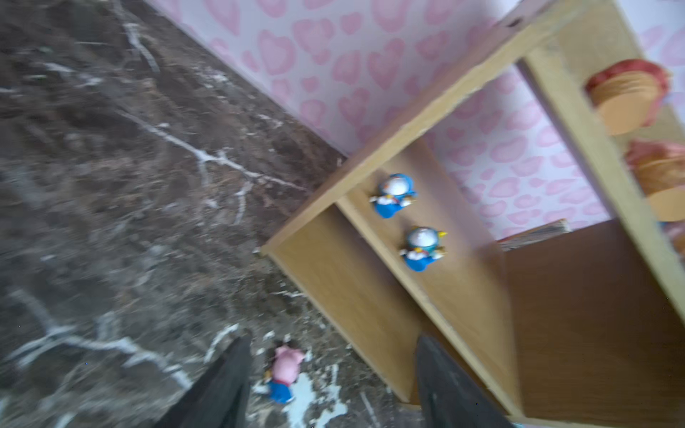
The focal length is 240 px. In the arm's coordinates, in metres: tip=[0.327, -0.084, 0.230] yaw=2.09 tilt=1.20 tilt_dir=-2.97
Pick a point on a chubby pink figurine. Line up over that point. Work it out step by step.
Chubby pink figurine: pixel (289, 360)
Spot straight below the gripper: (186, 372)
Error right in the picture ≈ 0.098 m
Error up in the picture ≈ 0.013 m
Picture right, in the arm's axes = (cos(yaw), sin(yaw)) = (cos(2.09), sin(2.09)) = (-0.496, 0.868)
Picture up, in the arm's axes = (-sin(yaw), cos(yaw)) = (-0.868, -0.496)
Move = error right × picture right + error up × picture up = 0.098 × (-0.496, 0.868) + 0.013 × (-0.868, -0.496) = (-0.060, 0.079) m
Target = tip + move = (0.327, -0.084) + (-0.060, 0.079) = (0.267, -0.005) m
Length of the move = √((-0.060)² + 0.079²) = 0.099 m
Lined up to begin with (within 0.02 m)? 0.099 ≥ 0.02, so no
